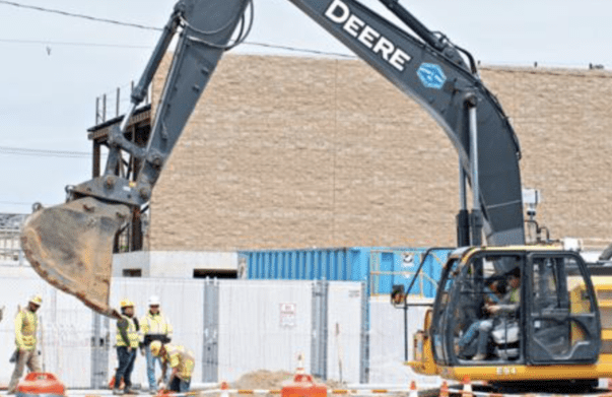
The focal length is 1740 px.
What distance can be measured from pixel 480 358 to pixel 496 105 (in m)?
3.66

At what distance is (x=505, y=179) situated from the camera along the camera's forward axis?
24945 mm

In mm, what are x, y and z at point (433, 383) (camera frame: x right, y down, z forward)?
(2728, 3941, 37151)

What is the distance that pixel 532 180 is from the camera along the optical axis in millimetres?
60588

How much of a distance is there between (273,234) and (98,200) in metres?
36.9

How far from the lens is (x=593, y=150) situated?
6082 cm

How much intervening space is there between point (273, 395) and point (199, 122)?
1235 inches

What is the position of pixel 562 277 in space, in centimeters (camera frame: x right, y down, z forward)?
(364, 112, 2458)

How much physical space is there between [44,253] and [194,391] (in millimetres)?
6304

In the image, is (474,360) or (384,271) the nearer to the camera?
(474,360)

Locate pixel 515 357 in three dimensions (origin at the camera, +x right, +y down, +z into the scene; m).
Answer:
(2.92, 2.23, 24.32)

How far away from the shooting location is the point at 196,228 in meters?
55.9

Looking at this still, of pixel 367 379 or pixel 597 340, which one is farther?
pixel 367 379

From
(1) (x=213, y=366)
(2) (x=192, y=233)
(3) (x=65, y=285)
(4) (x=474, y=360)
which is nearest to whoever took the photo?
(3) (x=65, y=285)

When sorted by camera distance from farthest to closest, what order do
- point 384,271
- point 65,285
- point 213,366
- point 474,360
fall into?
point 384,271 > point 213,366 > point 474,360 > point 65,285

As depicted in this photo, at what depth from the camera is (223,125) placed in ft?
186

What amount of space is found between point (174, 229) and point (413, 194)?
8481 mm

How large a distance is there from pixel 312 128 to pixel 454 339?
111 ft

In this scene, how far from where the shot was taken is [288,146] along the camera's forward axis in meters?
57.3

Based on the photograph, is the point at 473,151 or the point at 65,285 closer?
the point at 65,285

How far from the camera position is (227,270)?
54.9 metres

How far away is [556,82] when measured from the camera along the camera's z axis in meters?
60.3

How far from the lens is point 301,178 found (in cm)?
5743
